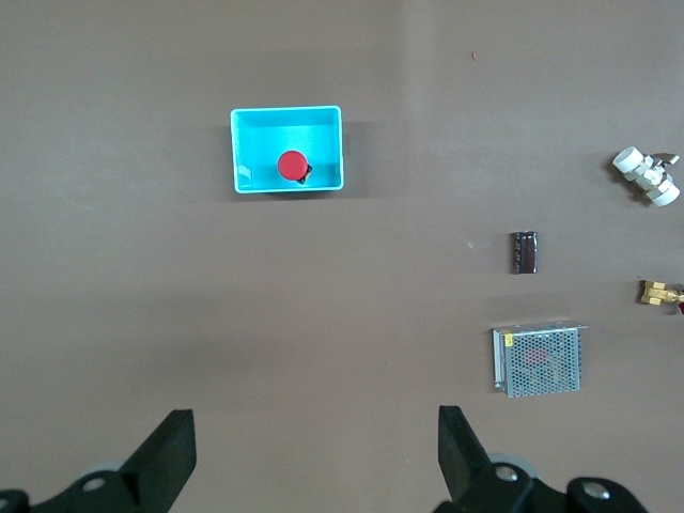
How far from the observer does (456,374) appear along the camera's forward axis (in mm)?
653

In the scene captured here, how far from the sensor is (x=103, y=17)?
1.931 ft

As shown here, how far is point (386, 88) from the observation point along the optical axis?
1.977 feet

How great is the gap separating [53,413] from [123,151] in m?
0.431

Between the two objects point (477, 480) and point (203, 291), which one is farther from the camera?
point (203, 291)

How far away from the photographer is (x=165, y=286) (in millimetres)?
634

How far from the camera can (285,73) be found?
599mm

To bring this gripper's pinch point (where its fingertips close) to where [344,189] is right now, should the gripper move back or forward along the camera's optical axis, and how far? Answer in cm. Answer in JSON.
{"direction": "forward", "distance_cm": 45.5}

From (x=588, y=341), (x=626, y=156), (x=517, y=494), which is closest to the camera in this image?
(x=517, y=494)

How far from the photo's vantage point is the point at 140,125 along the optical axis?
606mm

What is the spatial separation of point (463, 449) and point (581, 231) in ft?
2.010

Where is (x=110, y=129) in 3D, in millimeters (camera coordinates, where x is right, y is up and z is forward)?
(-346, 194, 606)

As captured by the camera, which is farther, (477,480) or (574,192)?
(574,192)

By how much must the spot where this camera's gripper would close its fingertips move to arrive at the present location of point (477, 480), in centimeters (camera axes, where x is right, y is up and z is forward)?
(4.5, 0.5, -5.7)

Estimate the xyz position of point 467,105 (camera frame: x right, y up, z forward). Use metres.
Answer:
(0.179, 0.229, 0.606)

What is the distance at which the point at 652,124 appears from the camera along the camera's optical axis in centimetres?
60.9

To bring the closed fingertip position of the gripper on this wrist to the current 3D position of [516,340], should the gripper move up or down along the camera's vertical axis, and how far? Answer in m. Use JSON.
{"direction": "down", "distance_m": 0.056}

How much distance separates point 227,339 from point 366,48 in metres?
0.482

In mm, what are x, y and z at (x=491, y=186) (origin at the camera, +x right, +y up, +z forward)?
(218, 112, 619)

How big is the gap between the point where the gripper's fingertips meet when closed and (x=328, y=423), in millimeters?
535

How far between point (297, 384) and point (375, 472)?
7.74 inches

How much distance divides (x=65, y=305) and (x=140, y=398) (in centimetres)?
18.5

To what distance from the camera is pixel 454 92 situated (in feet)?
1.980

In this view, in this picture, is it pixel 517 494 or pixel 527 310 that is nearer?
pixel 517 494

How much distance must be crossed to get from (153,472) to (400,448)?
61.7cm

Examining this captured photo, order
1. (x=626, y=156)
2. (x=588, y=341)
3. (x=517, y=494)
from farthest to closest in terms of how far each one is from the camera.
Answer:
1. (x=588, y=341)
2. (x=626, y=156)
3. (x=517, y=494)

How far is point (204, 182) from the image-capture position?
61.6 centimetres
